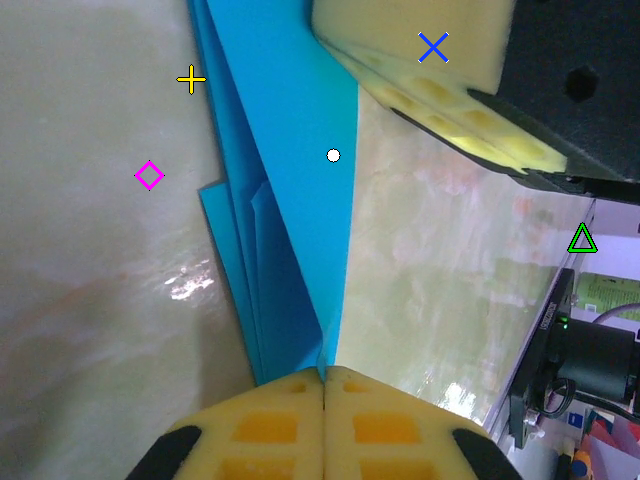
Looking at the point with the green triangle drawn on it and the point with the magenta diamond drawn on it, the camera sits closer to the point with the magenta diamond drawn on it.
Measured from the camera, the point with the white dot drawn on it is 8.9 centimeters away.
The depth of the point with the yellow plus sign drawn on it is 6.6 centimeters.
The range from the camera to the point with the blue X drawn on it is 6.6 centimeters.
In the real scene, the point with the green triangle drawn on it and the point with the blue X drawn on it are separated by 55.8 centimeters, point to point.
